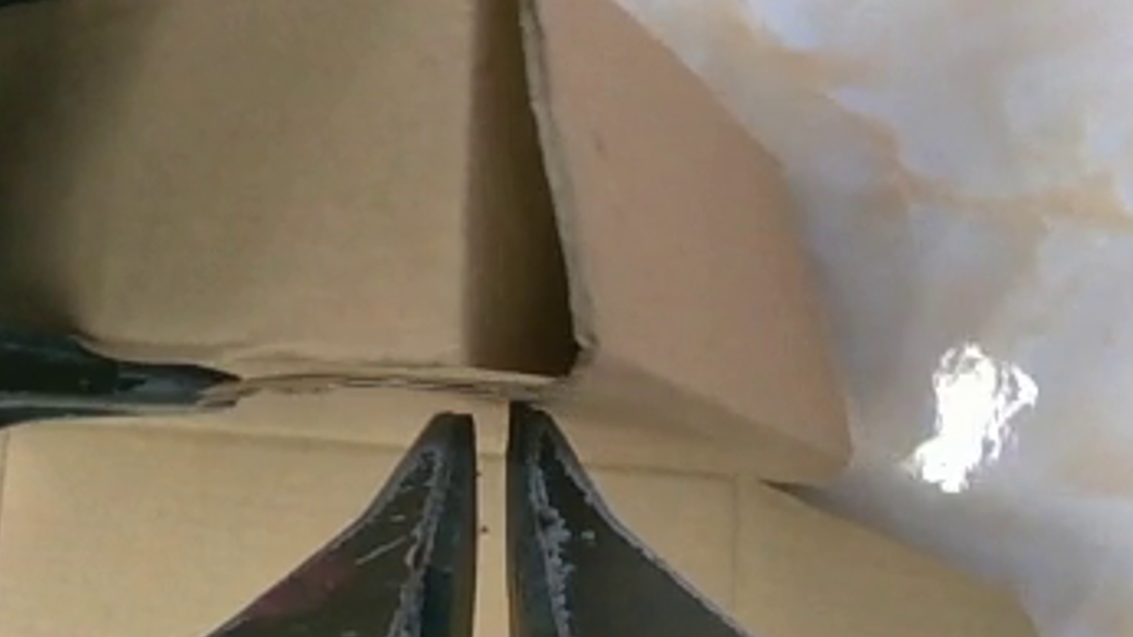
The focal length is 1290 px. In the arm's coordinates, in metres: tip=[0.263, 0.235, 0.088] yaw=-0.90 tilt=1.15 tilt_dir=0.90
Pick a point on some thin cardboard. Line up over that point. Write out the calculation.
Thin cardboard: pixel (382, 155)
Going straight down, the gripper lands at: (681, 475)
Offset right in the image ≈ -0.002 m
Offset up in the image ≈ 0.028 m
Image right, in the arm's axes = (cos(yaw), sin(yaw)) = (cos(-0.90), sin(-0.90)) = (0.622, -0.783)
Image up, in the arm's axes = (-sin(yaw), cos(yaw)) = (0.783, 0.622)
Move = offset right * image right + offset up * image up = -0.002 * (0.622, -0.783) + 0.028 * (0.783, 0.622) = (0.021, 0.019) m
Target = tip + move = (0.263, 0.235) + (0.021, 0.019) = (0.284, 0.254) m
Distance to move = sqrt(0.021^2 + 0.019^2) = 0.028 m
Lined up to begin with (within 0.02 m)? 0.028 >= 0.02, so no
